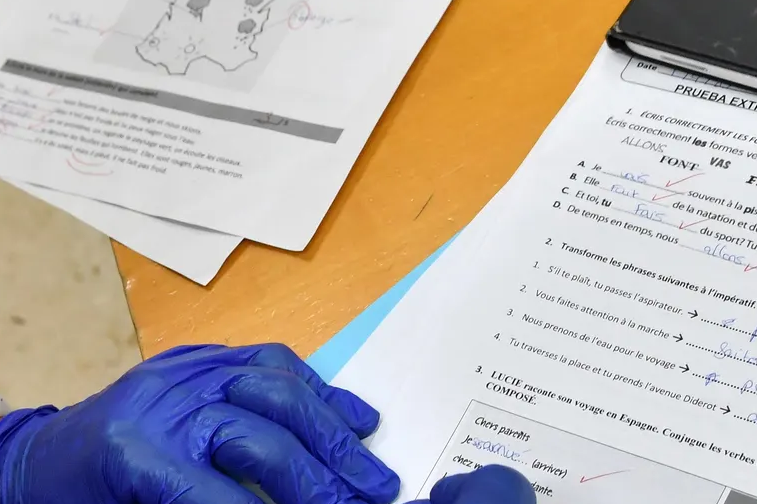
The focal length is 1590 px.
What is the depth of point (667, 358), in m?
0.509
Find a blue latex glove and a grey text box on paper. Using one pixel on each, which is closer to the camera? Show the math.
Blue latex glove: at (184, 482), depth: about 54.6 cm
Grey text box on paper: at (175, 101), depth: about 64.5 cm
Compare the depths: 54.6 < 64.5
Closer to the camera: blue latex glove
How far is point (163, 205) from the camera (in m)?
0.614
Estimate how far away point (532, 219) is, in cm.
55.5
